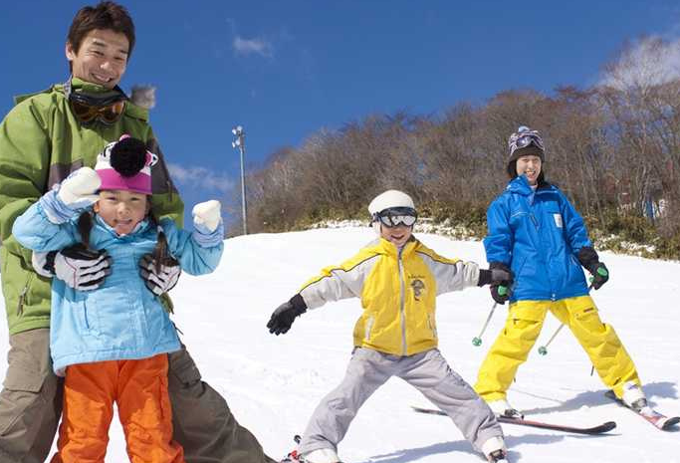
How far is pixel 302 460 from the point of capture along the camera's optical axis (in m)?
3.19

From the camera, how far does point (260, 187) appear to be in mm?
33907

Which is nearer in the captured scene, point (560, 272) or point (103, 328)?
point (103, 328)

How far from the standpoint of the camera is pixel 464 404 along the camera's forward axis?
3.37m

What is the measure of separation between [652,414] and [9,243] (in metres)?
3.75

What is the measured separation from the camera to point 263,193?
33122 mm

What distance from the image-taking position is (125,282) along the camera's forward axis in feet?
7.36

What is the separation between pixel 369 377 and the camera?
134 inches

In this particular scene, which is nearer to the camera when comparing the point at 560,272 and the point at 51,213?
the point at 51,213

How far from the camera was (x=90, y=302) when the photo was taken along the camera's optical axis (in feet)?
7.15

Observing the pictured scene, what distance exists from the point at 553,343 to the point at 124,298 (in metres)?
6.03

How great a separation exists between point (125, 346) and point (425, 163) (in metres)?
23.1

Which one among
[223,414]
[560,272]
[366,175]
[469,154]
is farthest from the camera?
[366,175]

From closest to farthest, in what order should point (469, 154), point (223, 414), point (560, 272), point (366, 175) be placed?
point (223, 414), point (560, 272), point (469, 154), point (366, 175)

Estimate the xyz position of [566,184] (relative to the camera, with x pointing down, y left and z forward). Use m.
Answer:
(-1.45, -6.98, 19.67)

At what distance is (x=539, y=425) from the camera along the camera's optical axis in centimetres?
394

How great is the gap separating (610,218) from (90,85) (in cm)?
1823

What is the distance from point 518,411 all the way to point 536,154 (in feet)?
5.96

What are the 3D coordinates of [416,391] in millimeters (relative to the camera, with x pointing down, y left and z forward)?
(1251, -599, 4957)

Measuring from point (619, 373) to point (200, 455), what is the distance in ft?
10.1

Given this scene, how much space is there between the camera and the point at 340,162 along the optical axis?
28512mm

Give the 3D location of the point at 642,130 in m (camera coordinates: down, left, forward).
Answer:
(-2.85, -8.59, 18.07)

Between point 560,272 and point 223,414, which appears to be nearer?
point 223,414
